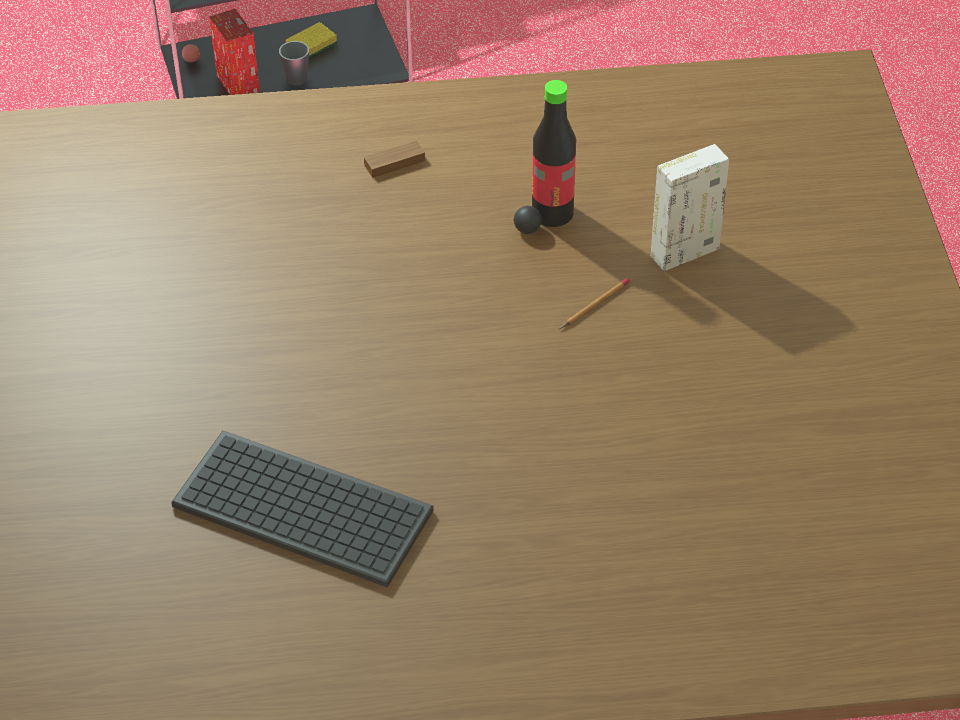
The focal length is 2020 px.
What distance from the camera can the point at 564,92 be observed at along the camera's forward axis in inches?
106.73

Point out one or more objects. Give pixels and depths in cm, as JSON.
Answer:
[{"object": "ball", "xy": [527, 219], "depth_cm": 282.8}, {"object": "block", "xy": [394, 159], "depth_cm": 294.1}]

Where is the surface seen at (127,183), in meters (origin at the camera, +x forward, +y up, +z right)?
(2.935, 0.257, -0.513)

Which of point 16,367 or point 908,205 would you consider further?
point 908,205

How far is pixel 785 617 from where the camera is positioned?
2407 mm

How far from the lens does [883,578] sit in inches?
96.25

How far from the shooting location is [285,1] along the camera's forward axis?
4.656 metres

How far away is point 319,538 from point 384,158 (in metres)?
0.698

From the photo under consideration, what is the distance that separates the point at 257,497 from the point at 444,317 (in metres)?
0.399

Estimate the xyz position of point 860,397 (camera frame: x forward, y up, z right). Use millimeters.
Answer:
(2643, -49, 499)

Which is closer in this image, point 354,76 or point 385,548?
point 385,548

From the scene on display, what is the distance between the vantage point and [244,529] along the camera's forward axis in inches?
97.91

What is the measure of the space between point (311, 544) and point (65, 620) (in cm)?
30.7

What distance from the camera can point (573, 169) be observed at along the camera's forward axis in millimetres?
2808

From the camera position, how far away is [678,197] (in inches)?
106.69

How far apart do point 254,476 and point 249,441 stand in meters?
0.061

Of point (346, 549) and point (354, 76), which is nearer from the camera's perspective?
point (346, 549)

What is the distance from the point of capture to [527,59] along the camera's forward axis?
4.507m
